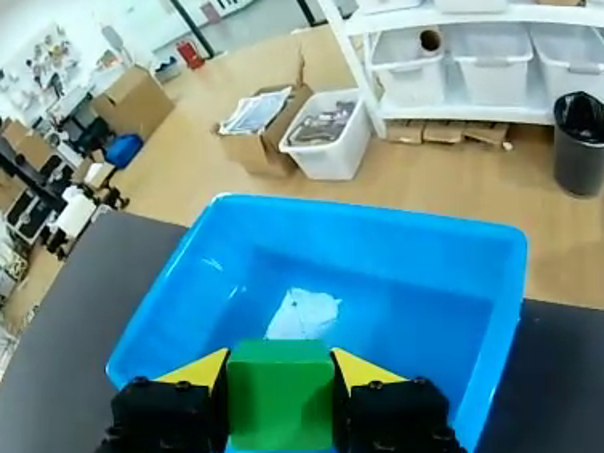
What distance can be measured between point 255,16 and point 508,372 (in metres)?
3.760

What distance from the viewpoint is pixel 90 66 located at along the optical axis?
11.717ft

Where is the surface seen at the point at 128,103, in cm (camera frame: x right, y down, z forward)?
(-161.6, -116.8, 274.1)

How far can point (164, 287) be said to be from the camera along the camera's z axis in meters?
0.237

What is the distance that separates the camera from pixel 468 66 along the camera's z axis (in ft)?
3.199

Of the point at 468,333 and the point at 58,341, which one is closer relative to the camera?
the point at 468,333

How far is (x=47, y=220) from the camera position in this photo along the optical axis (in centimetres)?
271.8

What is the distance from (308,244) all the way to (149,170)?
251.1 cm

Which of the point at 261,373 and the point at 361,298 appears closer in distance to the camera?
the point at 261,373

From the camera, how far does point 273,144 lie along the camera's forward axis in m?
1.461

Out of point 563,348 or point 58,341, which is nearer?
point 563,348

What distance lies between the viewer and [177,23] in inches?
134.13

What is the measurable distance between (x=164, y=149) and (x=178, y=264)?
2569mm

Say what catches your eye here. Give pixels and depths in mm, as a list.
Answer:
- smooth green cube (281, 404): 105 mm

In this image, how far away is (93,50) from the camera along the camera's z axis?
11.516 feet

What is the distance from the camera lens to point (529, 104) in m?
0.970

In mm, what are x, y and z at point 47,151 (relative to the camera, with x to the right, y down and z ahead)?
(-2615, -790, 2710)

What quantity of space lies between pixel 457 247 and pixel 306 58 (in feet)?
8.438
